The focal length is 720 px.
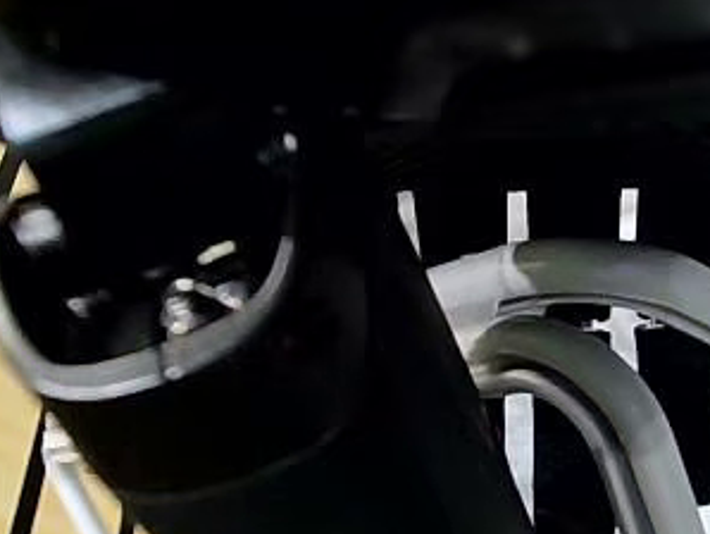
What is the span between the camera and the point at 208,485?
0.203 feet

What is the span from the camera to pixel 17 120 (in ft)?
0.212

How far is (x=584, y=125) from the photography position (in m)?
0.059

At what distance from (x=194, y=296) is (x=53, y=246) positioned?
0.013 metres

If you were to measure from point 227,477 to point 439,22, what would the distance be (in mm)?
39

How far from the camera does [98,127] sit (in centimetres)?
6.3

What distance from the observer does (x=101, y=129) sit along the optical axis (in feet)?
0.206

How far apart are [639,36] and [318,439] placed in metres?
0.039

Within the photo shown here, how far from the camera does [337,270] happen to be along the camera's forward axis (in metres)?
0.060

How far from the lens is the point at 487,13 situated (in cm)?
5.2

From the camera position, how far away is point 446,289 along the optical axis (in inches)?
3.80

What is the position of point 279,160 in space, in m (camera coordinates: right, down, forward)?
(-0.005, -0.008, 0.061)

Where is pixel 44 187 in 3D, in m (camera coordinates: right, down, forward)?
(-0.024, -0.006, 0.066)

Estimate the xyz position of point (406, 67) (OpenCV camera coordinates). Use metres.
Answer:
(0.004, -0.014, 0.055)

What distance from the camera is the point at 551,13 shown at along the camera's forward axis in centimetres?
5.0
